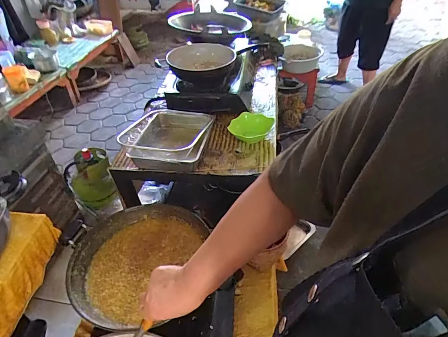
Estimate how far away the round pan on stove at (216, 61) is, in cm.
138.7
